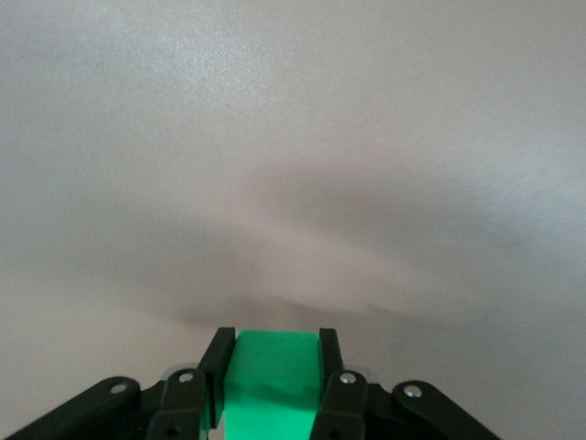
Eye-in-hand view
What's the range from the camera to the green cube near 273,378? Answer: Approximately 128 millimeters.
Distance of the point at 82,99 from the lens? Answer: Approximately 194 millimeters.
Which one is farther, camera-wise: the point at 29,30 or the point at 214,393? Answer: The point at 29,30.
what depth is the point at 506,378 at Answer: Approximately 207 millimeters.
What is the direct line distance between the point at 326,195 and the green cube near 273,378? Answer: Approximately 98 millimeters.
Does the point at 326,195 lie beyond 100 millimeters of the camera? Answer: Yes.
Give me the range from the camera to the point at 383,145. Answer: Approximately 185 millimeters.
